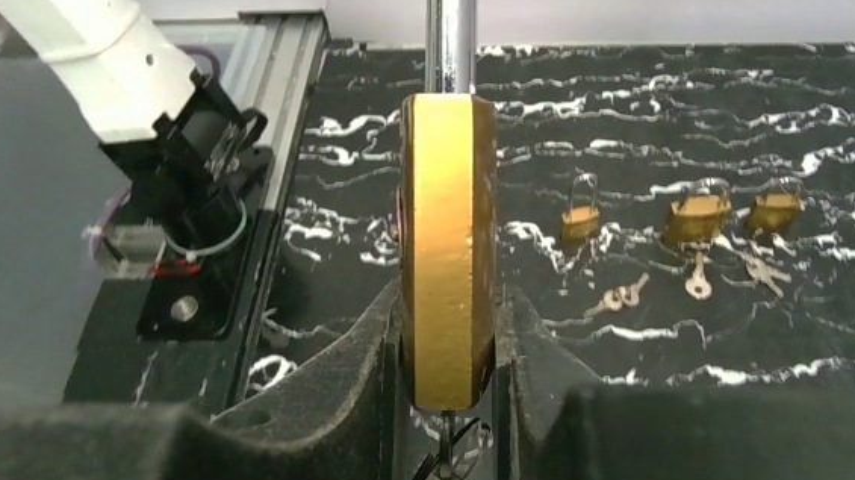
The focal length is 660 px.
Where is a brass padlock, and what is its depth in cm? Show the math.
Location: (699, 212)
Opposite edges: (671, 214), (732, 208)
Span in the image = √((732 - 671)² + (214 - 208)²) = 61 px
True span ≈ 4.8 cm
Distance = focal length × true span / span in the image = 660 × 4.8 / 61 = 51.9 cm
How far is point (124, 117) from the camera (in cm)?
41.1
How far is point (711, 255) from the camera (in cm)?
53.3
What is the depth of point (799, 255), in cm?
53.2
